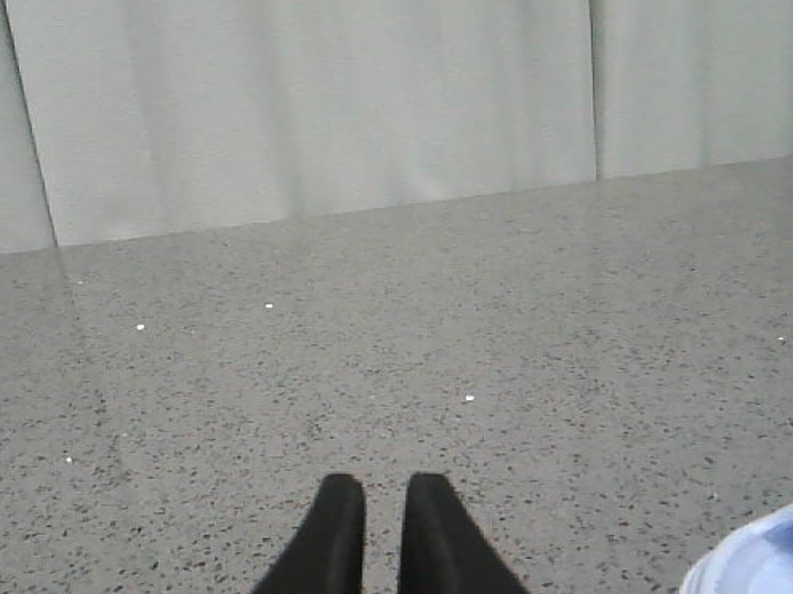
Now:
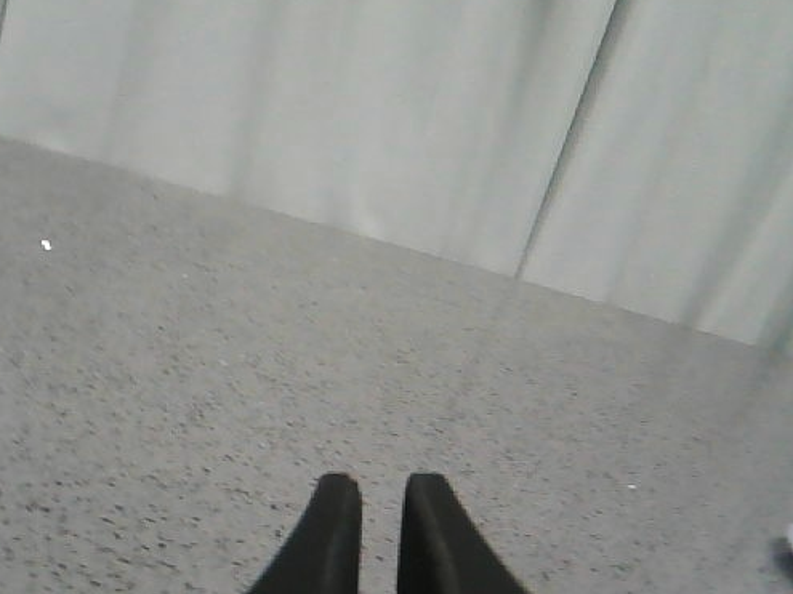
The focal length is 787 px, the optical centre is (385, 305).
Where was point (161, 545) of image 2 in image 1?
hidden
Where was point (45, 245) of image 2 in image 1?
[140, 327]
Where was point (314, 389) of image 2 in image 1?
[421, 364]
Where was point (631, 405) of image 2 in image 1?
[758, 257]
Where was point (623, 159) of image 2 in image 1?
[660, 14]
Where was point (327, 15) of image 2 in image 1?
[312, 9]
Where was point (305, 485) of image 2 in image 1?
[434, 459]
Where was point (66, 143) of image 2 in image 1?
[133, 230]
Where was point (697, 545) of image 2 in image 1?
out of view
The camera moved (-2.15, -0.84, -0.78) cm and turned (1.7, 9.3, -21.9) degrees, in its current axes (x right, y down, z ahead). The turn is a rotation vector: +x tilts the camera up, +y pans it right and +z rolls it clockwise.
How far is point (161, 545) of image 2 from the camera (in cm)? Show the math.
Match in image 1: hidden, so can't triangulate
Depth by eye ≈ 24.5 cm
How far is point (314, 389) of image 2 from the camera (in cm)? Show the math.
Match in image 1: (421, 364)
Lens distortion: small
Without the rotation = (421, 364) rotated by (-1.7, -9.3, 21.9) degrees = (266, 373)
Disparity in x = 266 - 314 = -48 px
Pixels from centre = 266 - 385 = -119 px
Depth = (focal length · move right - pixels from centre · move ahead) / disparity = (787 · (-2.15) - (-119) · (-0.78)) / (-48) = (-1692.05 - 92.82) / (-48) = -1784.87 / (-48) = 37.2 cm
